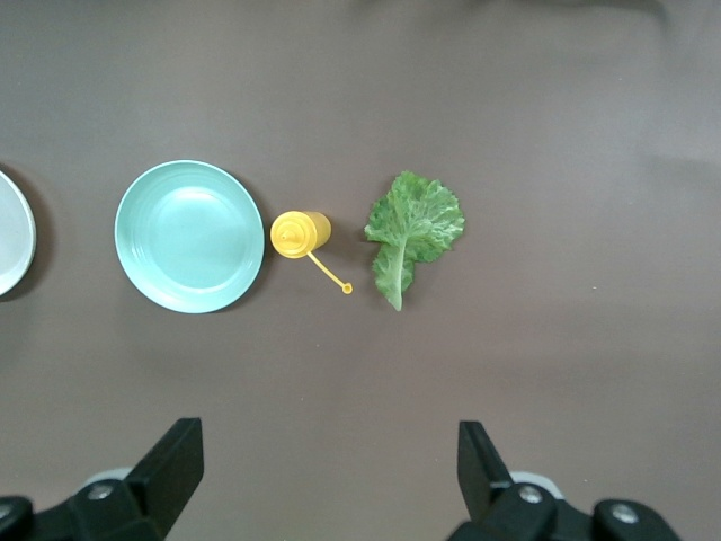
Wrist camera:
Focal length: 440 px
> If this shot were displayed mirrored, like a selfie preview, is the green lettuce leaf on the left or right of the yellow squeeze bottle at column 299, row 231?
left
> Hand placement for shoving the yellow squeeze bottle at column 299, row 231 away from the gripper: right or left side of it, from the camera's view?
right
